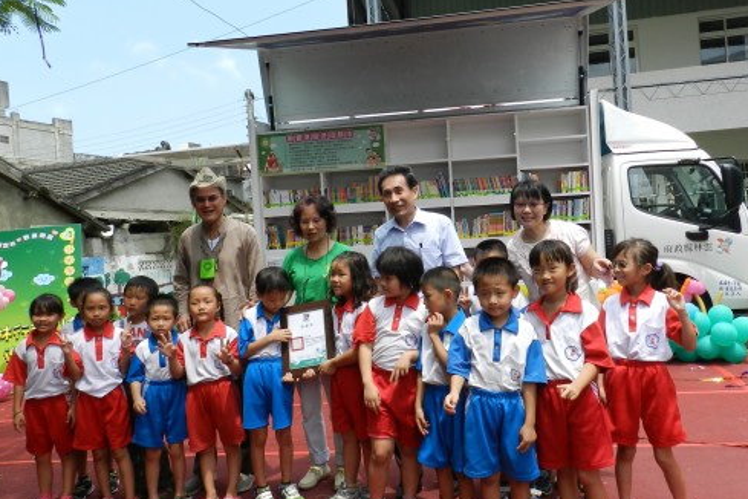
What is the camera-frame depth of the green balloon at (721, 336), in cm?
593.8
